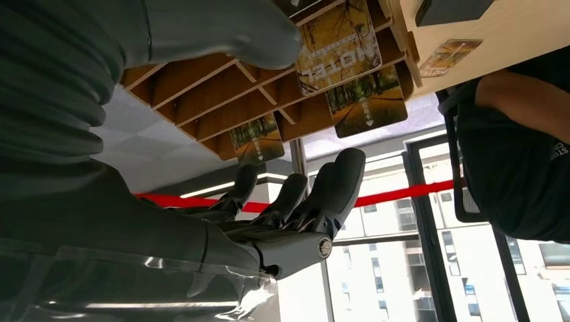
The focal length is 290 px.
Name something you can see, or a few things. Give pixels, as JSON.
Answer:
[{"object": "card", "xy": [338, 43]}]

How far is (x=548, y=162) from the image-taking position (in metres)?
0.500

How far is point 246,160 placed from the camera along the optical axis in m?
0.266
